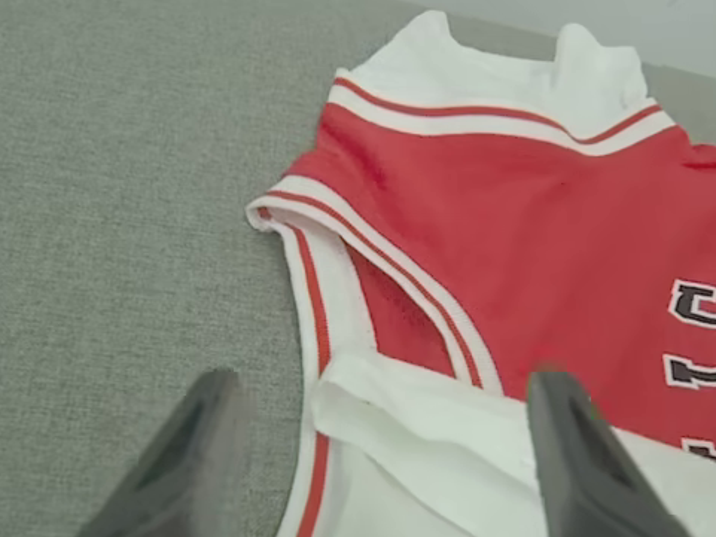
Find the depth of pixel 61,439.
It's about 170 millimeters away.
What's the camera depth reading for pixel 225,146?
Somewhere near 253 millimeters.
Depth check: which is nearer the camera, pixel 701,88 or pixel 624,253?
That would be pixel 624,253.
From this vantage point, how far off is pixel 250,350?
Around 197 millimeters.
